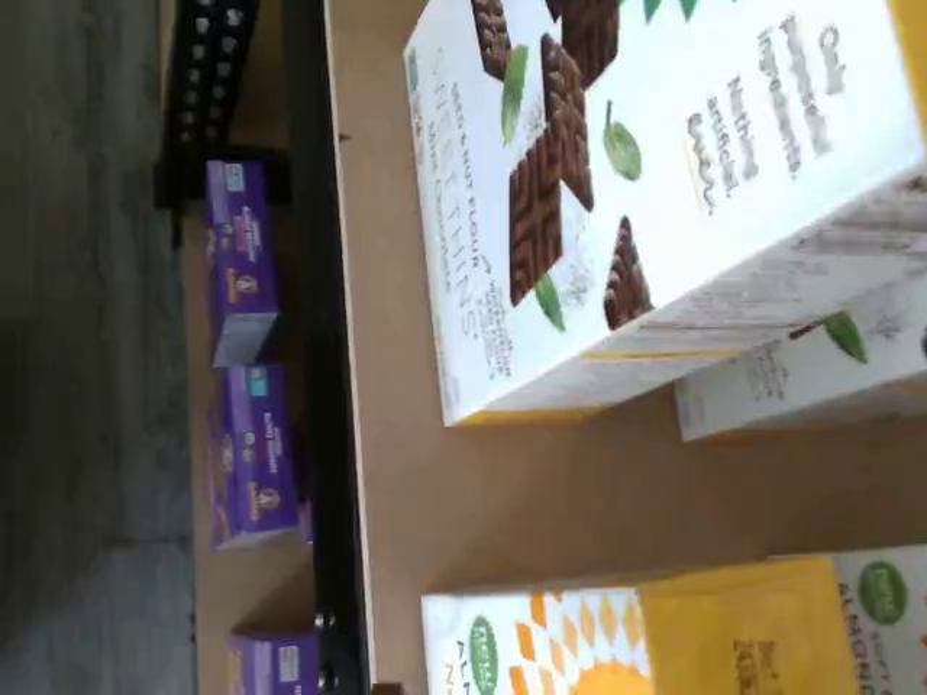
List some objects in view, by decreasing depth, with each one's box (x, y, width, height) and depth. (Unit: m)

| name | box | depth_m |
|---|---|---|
| purple box | [206, 161, 72, 205] | 0.743 |
| purple box | [209, 365, 91, 184] | 0.708 |
| purple box | [227, 633, 93, 62] | 0.677 |
| yellow and white box | [833, 546, 94, 149] | 0.281 |
| yellow and white box | [675, 278, 252, 164] | 0.243 |
| yellow and white box | [404, 0, 523, 424] | 0.185 |
| yellow and white box | [423, 559, 434, 136] | 0.159 |

